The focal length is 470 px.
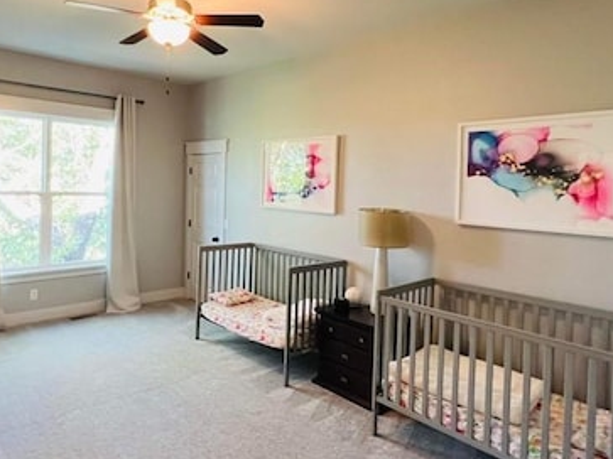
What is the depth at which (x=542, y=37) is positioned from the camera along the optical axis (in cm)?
278

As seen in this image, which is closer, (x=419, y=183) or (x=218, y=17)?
(x=218, y=17)

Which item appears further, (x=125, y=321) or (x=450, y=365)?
(x=125, y=321)

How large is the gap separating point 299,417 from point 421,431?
73cm

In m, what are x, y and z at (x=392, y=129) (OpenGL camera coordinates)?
(0.63, 0.77, -3.54)

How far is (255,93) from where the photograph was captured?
15.1 ft

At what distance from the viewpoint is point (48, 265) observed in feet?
14.8

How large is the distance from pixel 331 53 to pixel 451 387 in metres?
2.69

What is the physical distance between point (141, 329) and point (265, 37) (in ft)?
9.55

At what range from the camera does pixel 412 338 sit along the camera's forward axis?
2.68 meters

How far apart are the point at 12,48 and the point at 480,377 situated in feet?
14.9

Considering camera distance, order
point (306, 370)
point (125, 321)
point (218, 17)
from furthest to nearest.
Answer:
point (125, 321) → point (306, 370) → point (218, 17)

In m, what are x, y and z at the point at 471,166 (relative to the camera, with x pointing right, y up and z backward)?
(1.04, 0.42, -3.10)

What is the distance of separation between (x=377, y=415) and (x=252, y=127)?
2.92m

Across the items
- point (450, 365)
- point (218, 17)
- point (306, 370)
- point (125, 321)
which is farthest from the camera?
point (125, 321)

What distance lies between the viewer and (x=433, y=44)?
3.26 m

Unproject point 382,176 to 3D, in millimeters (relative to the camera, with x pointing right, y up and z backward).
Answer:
(557, 419, -3615)

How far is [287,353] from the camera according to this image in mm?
3443

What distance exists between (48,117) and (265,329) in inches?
119

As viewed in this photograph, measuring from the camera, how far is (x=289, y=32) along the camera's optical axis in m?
3.48

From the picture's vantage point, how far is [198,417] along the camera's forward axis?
2.90 m

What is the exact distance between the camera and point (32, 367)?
342cm

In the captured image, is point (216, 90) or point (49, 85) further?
point (216, 90)
